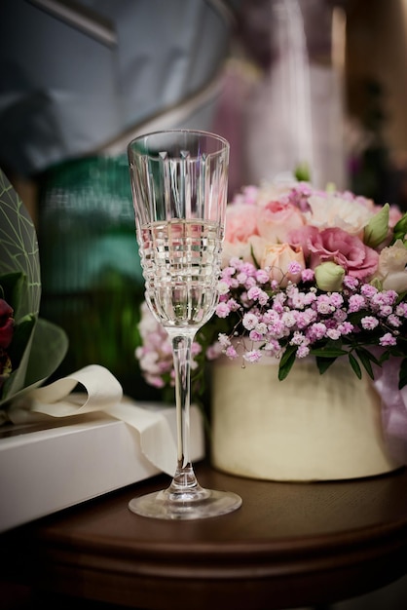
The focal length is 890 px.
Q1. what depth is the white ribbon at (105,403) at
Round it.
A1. 0.58 metres

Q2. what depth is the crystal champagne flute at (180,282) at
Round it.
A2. 0.53 metres

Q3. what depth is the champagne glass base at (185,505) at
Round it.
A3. 0.53 metres

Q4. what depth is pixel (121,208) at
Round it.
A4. 0.75 metres

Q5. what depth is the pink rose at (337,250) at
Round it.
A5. 0.58 metres

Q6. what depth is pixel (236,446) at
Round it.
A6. 0.62 metres

